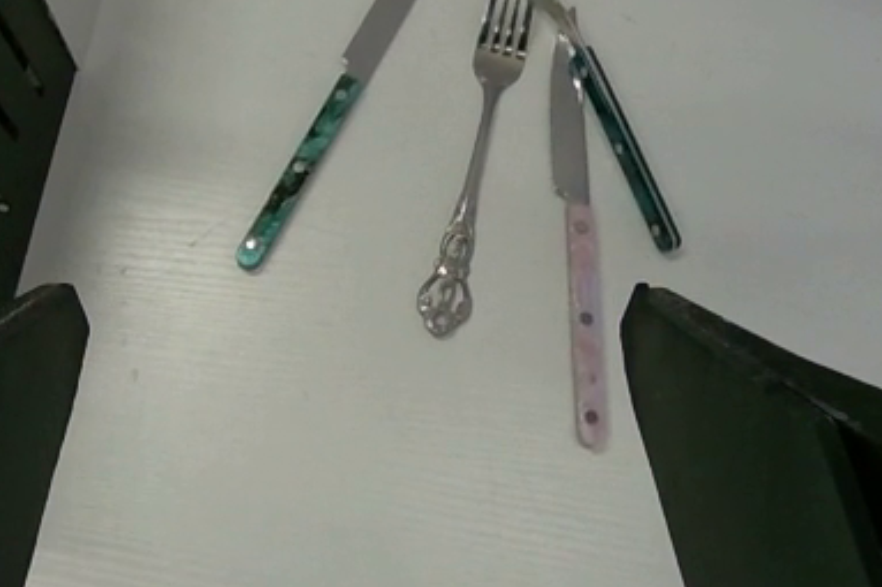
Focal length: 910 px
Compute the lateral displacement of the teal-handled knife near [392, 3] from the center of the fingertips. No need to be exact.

2 cm to the right.

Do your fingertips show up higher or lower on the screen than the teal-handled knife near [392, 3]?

The fingertips are lower in the picture.

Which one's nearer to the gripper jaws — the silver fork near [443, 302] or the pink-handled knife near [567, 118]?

The answer is the silver fork.

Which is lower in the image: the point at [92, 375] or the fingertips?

The point at [92, 375] is lower in the image.

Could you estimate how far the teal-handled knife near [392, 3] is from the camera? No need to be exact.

Approximately 50 cm.

